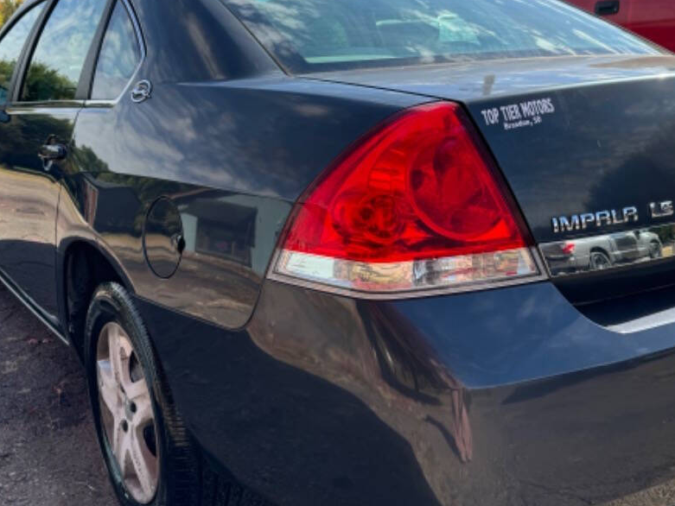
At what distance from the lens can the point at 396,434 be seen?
148 cm

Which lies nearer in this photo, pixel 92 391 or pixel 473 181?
pixel 473 181

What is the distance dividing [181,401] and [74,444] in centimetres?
121

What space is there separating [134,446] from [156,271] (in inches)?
25.7

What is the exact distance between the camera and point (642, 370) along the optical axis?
4.87 feet

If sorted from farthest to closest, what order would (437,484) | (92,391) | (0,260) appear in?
(0,260) > (92,391) > (437,484)

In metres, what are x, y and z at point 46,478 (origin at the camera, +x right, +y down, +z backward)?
(-0.97, 0.75, -2.83)

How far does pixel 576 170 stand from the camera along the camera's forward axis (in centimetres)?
157

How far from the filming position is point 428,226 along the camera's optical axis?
1.50 meters

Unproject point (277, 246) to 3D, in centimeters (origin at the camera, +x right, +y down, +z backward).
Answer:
(-12, -1, -164)

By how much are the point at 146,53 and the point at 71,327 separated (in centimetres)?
101

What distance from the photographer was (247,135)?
1.81 metres

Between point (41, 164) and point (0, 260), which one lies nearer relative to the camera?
point (41, 164)

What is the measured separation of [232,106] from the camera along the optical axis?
1.90 meters

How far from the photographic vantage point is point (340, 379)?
1537 mm

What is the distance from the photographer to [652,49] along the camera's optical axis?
8.84ft

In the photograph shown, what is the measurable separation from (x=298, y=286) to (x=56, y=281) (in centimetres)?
154

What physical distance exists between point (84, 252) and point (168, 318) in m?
0.72

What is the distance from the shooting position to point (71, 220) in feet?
8.43

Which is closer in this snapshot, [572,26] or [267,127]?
[267,127]

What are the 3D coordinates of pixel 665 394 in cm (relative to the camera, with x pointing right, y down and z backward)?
(61, 26, -152)

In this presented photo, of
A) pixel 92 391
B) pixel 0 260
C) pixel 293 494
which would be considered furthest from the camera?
pixel 0 260

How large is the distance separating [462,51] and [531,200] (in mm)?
875
